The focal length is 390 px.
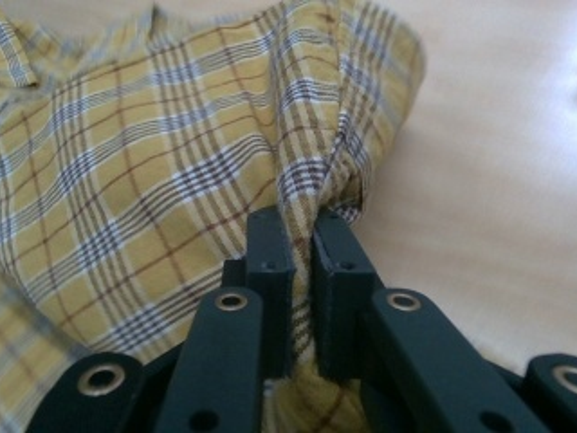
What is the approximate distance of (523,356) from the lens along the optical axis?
140 millimetres

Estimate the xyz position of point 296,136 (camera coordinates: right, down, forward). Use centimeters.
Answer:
(0.2, -2.3, 11.2)

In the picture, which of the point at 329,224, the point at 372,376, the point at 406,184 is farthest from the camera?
the point at 406,184

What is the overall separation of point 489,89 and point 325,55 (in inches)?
5.16

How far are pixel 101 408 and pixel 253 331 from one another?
0.024m

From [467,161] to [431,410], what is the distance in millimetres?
170

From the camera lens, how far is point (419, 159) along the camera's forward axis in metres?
0.202

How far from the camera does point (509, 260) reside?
161 millimetres

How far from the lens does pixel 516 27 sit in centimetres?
26.3

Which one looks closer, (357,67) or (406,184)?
(357,67)

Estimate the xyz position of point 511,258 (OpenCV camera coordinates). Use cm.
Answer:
(8.8, 1.7, 16.2)

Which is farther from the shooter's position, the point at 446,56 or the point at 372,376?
the point at 446,56

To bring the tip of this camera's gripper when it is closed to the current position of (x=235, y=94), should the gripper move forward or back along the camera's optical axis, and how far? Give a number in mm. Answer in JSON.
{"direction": "forward", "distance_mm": 55}

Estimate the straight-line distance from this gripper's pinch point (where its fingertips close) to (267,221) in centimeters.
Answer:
1.3

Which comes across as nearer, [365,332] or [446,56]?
[365,332]

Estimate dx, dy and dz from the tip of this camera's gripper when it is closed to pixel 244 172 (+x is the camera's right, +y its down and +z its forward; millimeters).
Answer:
(-15, -22, 25)

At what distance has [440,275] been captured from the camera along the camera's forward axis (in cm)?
15.9

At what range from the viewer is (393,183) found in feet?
0.642

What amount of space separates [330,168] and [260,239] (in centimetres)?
3.1

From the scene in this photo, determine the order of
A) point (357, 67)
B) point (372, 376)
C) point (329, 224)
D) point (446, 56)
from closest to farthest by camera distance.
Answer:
1. point (372, 376)
2. point (329, 224)
3. point (357, 67)
4. point (446, 56)

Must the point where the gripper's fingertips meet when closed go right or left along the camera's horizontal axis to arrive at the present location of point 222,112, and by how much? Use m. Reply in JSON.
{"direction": "left", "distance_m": 0.028}

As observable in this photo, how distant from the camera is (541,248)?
0.164 m

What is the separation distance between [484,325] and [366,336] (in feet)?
0.300

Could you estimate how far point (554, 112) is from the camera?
210 millimetres

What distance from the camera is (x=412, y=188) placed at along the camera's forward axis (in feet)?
0.628

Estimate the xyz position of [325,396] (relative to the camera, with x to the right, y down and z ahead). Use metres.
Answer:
(0.007, 0.037, 0.081)

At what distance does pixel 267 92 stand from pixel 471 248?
106 mm
